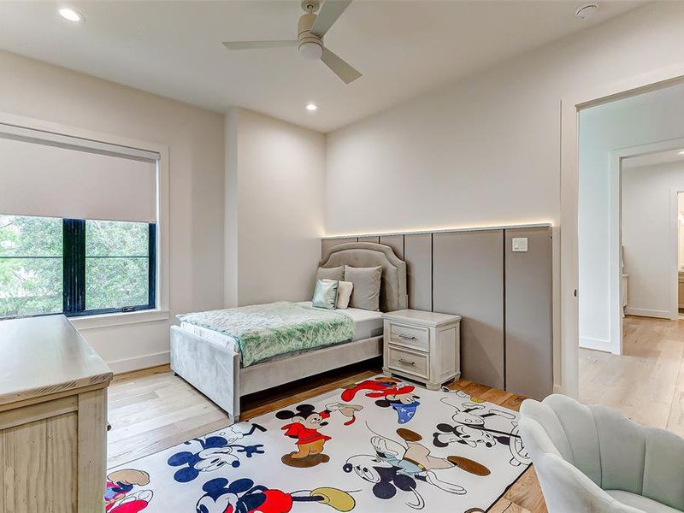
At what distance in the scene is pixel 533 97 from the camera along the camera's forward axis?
122 inches

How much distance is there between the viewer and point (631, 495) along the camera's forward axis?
3.81 ft

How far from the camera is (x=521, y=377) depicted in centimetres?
307

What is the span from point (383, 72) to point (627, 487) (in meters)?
3.47

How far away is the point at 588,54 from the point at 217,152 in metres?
3.89

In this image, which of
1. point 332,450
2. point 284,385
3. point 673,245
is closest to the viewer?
point 332,450

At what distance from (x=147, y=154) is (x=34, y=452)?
365 cm

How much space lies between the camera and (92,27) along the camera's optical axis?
261 cm

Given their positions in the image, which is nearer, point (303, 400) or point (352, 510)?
point (352, 510)

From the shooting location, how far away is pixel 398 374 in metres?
3.43

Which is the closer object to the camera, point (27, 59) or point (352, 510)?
point (352, 510)

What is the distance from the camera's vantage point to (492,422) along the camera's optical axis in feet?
8.36

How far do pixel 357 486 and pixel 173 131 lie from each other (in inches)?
157

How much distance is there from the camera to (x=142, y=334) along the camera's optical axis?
12.0 ft

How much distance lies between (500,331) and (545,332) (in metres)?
0.36

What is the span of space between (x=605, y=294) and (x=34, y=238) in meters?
6.55

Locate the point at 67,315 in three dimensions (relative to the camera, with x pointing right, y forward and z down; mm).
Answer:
(-2682, 3213, 570)

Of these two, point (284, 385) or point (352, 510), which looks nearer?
point (352, 510)

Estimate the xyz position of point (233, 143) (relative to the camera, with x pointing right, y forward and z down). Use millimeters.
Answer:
(-1355, 4194, -1414)

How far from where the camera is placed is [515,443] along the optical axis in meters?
2.27

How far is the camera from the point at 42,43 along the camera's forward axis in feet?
9.15

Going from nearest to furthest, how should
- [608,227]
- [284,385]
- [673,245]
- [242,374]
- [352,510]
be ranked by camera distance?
[352,510] < [242,374] < [284,385] < [608,227] < [673,245]

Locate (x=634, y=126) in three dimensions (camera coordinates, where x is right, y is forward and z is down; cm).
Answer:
(372, 447, -165)
